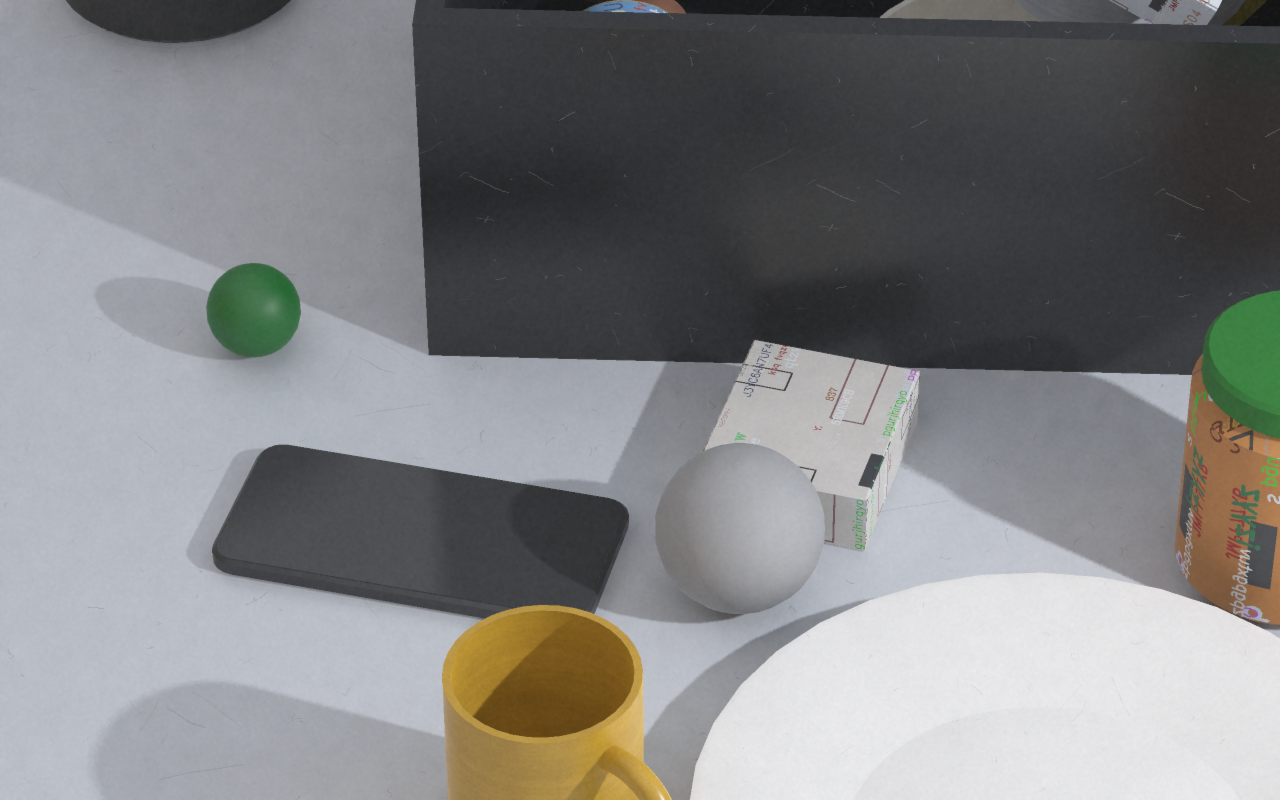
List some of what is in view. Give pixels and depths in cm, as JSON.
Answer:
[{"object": "phone", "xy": [418, 534], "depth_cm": 168.7}, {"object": "box", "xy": [826, 427], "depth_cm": 170.5}]

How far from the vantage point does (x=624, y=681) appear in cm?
153.8

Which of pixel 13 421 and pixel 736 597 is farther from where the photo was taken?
pixel 13 421

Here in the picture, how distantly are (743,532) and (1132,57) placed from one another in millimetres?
249

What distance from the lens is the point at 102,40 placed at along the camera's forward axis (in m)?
1.967

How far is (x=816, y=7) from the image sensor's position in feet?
6.493

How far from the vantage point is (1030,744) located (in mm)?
1599

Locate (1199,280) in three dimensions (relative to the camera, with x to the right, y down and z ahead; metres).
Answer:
(0.231, -0.049, 1.741)

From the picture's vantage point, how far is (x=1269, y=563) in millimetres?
1628

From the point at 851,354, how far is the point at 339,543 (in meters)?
0.241

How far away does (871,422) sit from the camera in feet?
5.601

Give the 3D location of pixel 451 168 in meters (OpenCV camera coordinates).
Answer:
(-0.077, -0.095, 1.723)

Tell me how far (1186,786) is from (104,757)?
409mm

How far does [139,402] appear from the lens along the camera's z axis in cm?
176.4

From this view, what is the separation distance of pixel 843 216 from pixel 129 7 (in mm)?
404

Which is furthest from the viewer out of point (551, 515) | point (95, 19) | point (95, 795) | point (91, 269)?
point (95, 19)

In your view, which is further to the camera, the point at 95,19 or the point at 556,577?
the point at 95,19

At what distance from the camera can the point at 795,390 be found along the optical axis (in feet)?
5.654
